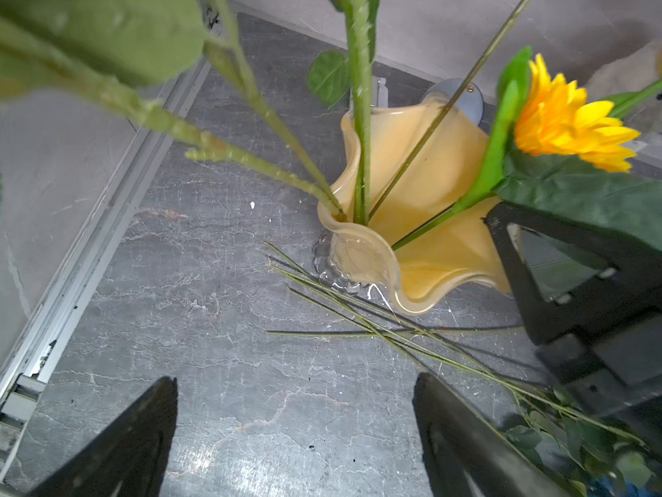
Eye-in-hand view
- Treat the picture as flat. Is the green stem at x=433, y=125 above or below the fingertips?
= above
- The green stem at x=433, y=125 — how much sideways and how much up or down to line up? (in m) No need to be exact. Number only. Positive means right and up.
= [+0.10, +0.06]
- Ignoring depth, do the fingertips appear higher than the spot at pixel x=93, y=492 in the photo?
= yes
